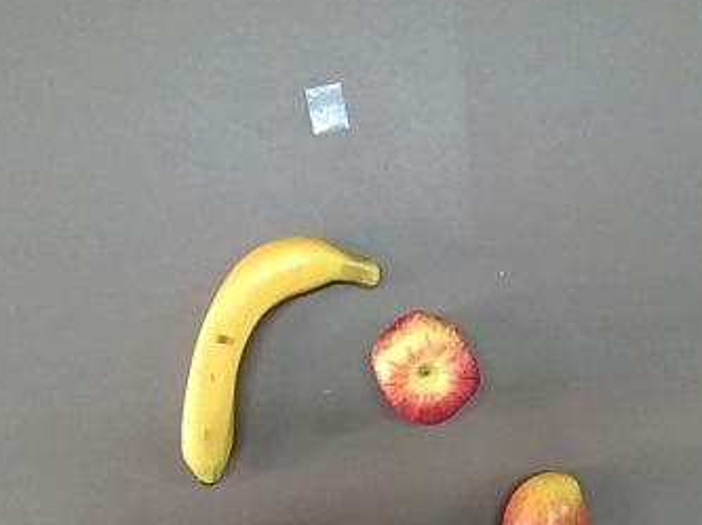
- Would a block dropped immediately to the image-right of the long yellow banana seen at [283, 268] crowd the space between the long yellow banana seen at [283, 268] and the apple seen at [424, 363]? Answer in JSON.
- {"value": "yes"}
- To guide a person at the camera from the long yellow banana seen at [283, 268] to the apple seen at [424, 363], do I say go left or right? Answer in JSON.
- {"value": "right"}
